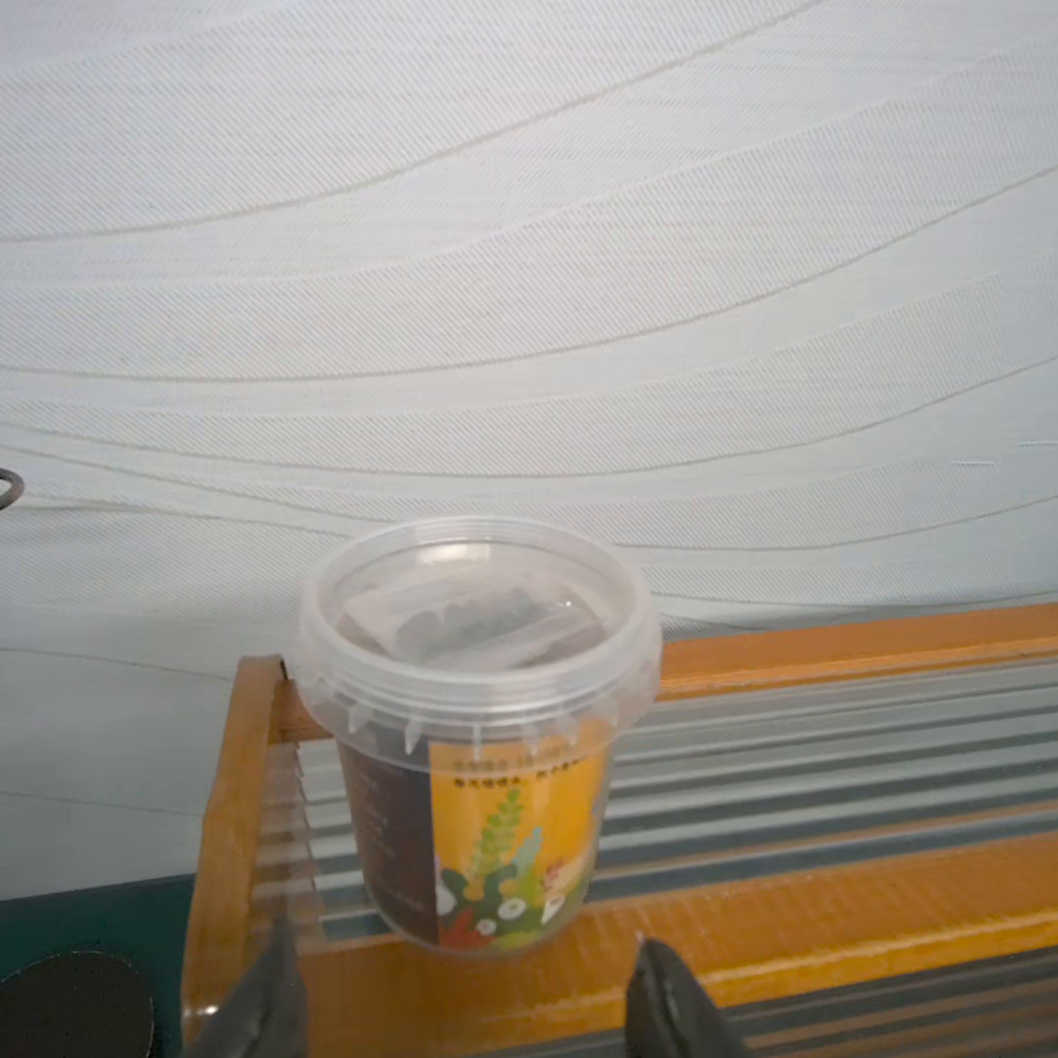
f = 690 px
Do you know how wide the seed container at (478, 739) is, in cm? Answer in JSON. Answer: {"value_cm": 5.6}
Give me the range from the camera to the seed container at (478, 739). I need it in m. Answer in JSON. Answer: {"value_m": 0.111}
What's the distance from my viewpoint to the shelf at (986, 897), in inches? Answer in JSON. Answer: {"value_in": 5.9}
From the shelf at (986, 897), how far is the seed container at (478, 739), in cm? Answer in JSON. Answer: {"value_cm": 12.5}
